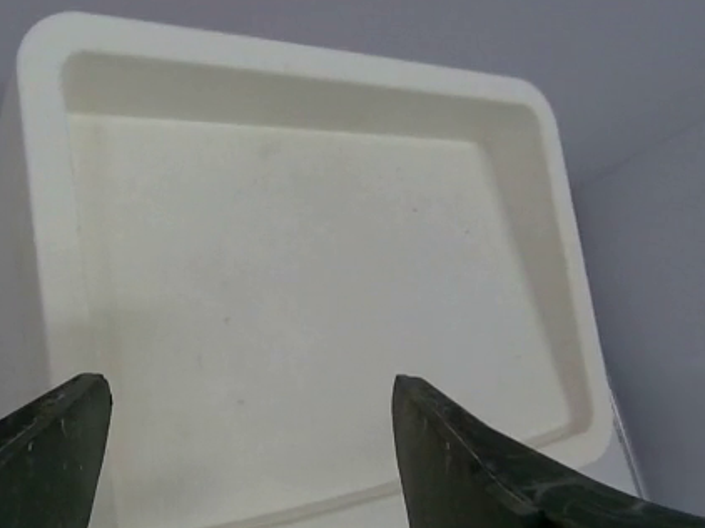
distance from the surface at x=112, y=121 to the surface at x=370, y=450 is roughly 16.5 cm
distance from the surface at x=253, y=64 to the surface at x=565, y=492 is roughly 21.3 cm
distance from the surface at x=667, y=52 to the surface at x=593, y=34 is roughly 9.6 cm
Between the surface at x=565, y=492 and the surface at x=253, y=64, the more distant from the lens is the surface at x=253, y=64.
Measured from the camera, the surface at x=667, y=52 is 59.4 cm away.
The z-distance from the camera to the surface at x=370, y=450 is 26.5 cm.
